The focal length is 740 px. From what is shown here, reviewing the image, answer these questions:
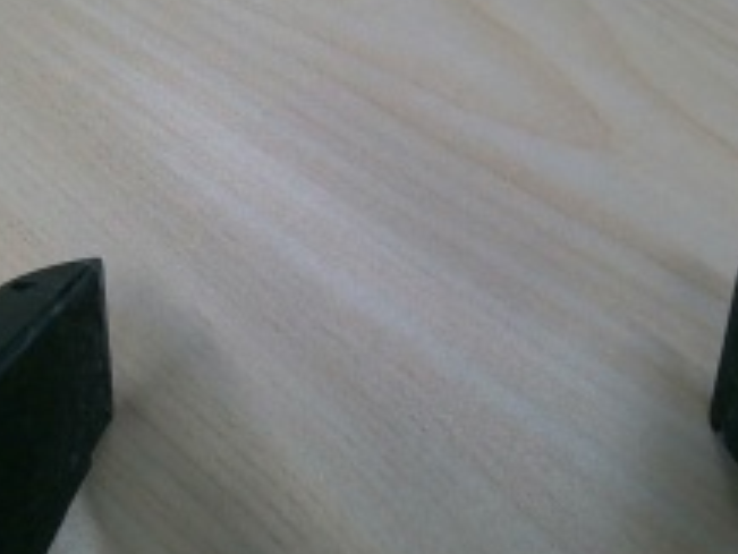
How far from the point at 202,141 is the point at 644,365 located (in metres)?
0.077

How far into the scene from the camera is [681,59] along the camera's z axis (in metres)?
0.131

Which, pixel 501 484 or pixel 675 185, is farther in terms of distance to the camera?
pixel 675 185

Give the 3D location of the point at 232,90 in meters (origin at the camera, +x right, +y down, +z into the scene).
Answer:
(-0.024, -0.033, 0.126)

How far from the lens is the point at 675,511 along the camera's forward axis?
98mm

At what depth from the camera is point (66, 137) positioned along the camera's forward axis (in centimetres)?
12.1

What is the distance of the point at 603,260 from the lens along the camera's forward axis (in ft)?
0.373

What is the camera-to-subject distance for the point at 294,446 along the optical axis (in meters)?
0.100

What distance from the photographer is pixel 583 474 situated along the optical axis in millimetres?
100

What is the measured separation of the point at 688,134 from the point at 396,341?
62mm

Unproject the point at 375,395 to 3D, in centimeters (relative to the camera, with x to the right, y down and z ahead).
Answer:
(0.1, 1.6, 10.4)

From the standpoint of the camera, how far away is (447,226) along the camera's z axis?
116 mm

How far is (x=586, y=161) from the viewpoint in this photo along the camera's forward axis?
12.1 centimetres

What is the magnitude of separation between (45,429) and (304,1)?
3.71 inches

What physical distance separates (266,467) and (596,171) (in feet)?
0.228

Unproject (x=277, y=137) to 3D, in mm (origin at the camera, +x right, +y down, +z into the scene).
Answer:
(-15, -23, 122)

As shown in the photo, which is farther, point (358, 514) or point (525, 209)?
point (525, 209)

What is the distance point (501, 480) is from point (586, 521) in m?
0.012

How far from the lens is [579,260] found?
0.372 ft

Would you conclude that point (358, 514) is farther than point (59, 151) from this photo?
No

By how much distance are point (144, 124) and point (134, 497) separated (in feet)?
0.201
